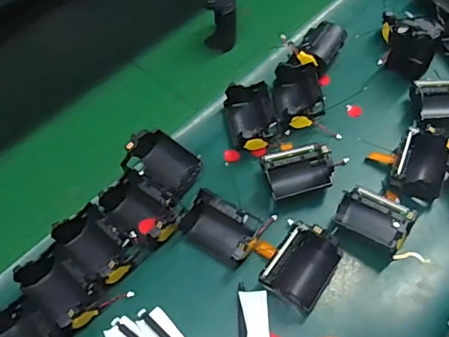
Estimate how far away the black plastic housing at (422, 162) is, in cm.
50.8
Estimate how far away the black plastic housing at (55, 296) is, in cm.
42.1
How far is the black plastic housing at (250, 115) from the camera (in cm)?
52.7
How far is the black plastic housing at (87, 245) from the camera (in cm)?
44.5
